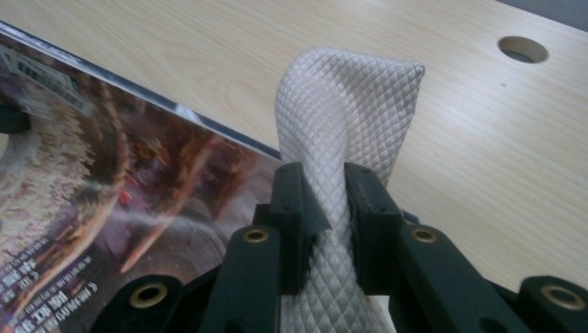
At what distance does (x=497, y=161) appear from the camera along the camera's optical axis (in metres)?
0.236

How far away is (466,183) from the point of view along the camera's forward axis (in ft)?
0.736

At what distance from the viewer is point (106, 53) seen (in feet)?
1.039

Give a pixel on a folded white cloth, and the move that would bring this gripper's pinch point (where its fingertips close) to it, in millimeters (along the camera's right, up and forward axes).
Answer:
[343,131], offset (9, 19, -5)

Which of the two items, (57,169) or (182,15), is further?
(182,15)

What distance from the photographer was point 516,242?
198mm

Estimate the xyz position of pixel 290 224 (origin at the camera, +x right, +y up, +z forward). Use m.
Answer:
(-0.001, -0.014, 0.073)

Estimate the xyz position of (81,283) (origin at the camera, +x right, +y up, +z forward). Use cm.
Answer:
(-12.5, -6.9, 17.6)

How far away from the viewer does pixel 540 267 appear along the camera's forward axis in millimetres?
189

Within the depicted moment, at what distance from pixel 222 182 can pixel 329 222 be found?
118mm

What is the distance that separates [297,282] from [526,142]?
0.862ft

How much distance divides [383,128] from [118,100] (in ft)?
0.463

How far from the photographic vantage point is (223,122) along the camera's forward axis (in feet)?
0.848

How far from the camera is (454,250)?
6.3cm

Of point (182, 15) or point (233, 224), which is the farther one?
point (182, 15)

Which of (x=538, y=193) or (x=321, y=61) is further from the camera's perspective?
(x=538, y=193)

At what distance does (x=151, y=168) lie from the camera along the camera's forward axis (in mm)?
194

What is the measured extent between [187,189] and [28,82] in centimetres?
10.4
